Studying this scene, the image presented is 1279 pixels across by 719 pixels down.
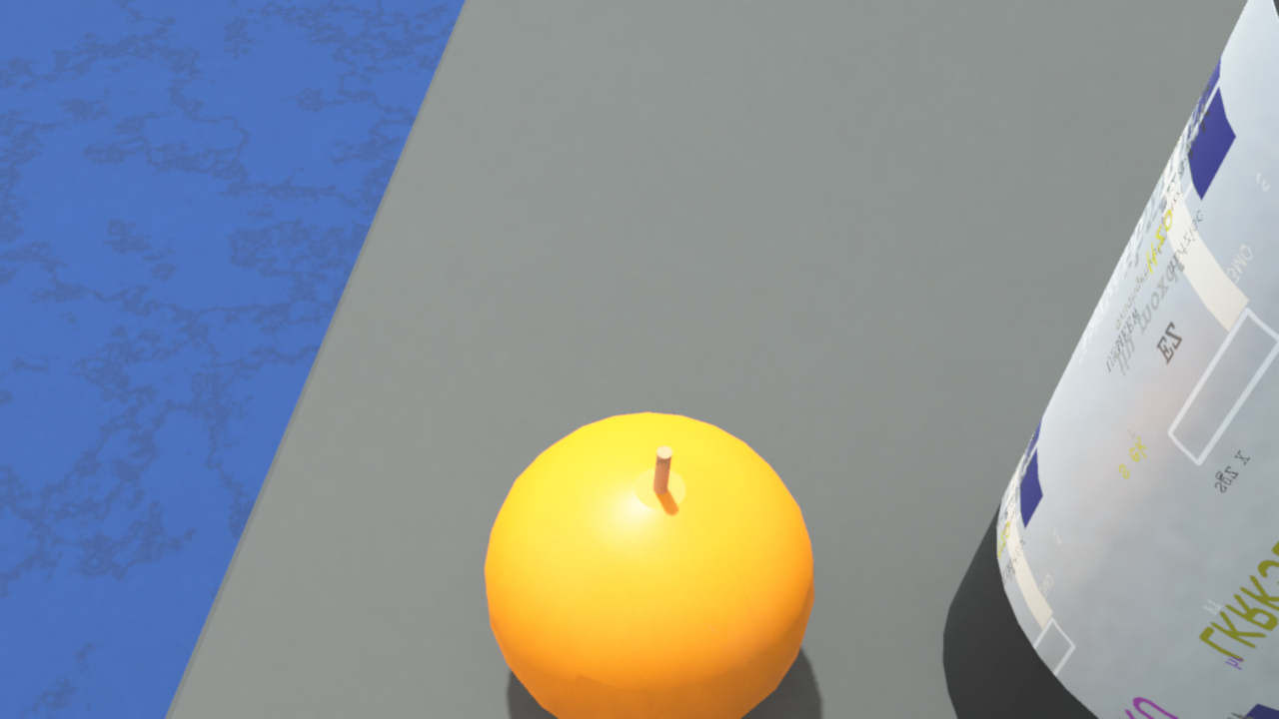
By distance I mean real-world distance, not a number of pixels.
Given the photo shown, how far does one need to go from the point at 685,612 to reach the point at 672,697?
0.050ft

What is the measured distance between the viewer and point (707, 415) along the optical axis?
0.931 feet

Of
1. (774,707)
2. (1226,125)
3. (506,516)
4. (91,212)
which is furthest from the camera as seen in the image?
(91,212)

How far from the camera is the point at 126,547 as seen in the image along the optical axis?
95.4cm

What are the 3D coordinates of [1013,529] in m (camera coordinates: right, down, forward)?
(0.065, 0.029, 0.207)

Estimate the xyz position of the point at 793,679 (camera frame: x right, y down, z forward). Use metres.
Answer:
(0.031, 0.064, 0.240)

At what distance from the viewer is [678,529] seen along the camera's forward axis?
197mm

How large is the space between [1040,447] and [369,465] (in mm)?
145

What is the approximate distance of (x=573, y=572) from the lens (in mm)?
196

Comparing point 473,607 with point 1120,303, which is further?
point 473,607

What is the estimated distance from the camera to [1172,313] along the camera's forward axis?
154 mm

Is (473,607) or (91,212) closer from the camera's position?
(473,607)

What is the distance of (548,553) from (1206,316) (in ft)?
0.35

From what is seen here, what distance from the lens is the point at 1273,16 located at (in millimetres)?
134

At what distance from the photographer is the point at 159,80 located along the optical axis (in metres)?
1.35

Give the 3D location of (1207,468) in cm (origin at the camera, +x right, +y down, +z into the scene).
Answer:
(7.3, 1.4, 15.4)

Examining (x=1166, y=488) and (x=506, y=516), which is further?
(x=506, y=516)

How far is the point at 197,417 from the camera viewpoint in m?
1.04

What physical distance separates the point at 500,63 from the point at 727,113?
0.07 meters

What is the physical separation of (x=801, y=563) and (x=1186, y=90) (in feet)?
0.85

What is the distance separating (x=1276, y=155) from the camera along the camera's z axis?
133 mm

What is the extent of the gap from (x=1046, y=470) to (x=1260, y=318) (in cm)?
5.9

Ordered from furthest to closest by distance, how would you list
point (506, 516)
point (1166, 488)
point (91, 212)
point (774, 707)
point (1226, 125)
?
point (91, 212)
point (774, 707)
point (506, 516)
point (1166, 488)
point (1226, 125)
